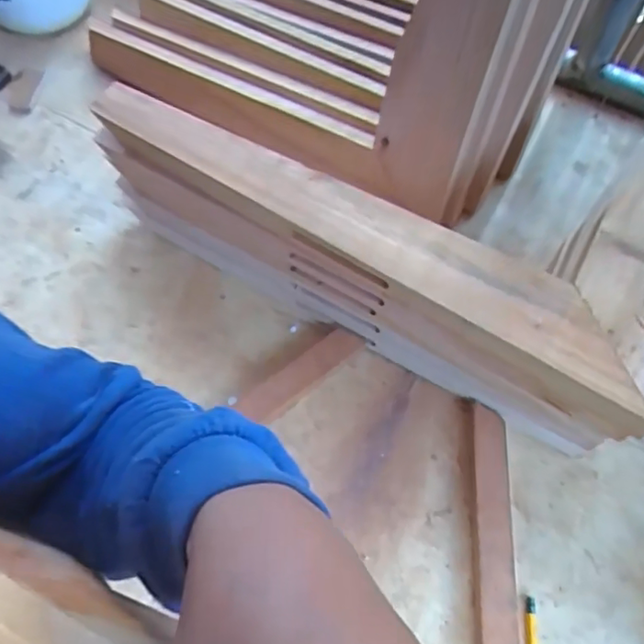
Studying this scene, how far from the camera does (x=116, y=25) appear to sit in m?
0.734

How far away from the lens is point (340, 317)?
23.30 inches

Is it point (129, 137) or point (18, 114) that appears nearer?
point (129, 137)

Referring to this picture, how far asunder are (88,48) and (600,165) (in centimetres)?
67.7

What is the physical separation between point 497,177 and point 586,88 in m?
0.210

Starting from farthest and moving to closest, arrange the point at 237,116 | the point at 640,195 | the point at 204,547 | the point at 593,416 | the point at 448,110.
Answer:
the point at 237,116 → the point at 448,110 → the point at 640,195 → the point at 593,416 → the point at 204,547

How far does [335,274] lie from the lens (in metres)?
0.516

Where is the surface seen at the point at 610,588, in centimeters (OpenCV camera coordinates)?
(26.4, 24.4, 51.1)

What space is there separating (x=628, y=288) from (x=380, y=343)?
0.778 ft

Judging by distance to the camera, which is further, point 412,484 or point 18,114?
point 18,114

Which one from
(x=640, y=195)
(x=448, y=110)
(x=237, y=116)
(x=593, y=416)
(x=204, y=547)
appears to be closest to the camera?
(x=204, y=547)

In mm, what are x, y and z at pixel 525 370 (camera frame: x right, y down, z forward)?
(167, 40, 462)

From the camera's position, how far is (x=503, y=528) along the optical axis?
1.714ft

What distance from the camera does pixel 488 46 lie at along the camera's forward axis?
1.734 feet

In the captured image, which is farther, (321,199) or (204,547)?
(321,199)

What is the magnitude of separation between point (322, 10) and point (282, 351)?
1.522ft

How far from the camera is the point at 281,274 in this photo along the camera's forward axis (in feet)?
1.908

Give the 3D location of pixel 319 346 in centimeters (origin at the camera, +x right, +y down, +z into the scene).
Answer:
(-0.3, 2.6, 60.3)

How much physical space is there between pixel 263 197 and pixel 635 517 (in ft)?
1.503

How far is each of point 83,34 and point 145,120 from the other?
32.8 cm

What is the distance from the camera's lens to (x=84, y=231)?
2.207 feet

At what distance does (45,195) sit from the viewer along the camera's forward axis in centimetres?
69.4

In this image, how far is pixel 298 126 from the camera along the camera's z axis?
0.667 meters
